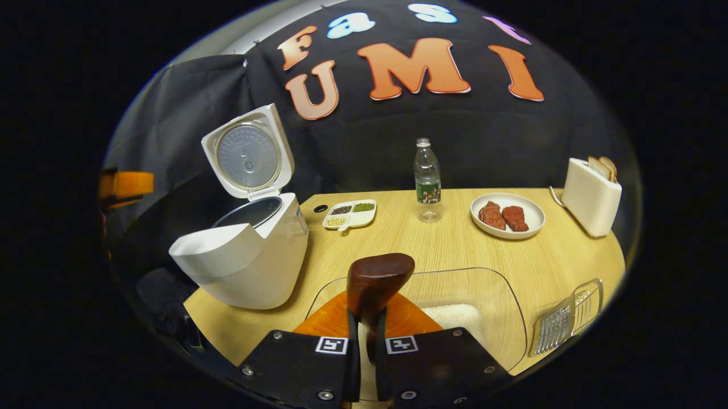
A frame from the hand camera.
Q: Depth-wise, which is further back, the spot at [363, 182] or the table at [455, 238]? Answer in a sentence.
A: The farther one is the spot at [363, 182].
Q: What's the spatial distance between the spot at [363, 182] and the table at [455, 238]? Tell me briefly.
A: roughly 20.7 inches
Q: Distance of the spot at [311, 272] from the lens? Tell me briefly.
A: Somewhere near 14.5 inches.
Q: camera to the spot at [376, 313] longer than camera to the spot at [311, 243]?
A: no
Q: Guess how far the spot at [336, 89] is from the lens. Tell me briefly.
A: Roughly 22.5 inches from the viewpoint.
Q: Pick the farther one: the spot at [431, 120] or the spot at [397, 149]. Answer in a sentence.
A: The spot at [397, 149] is the more distant one.
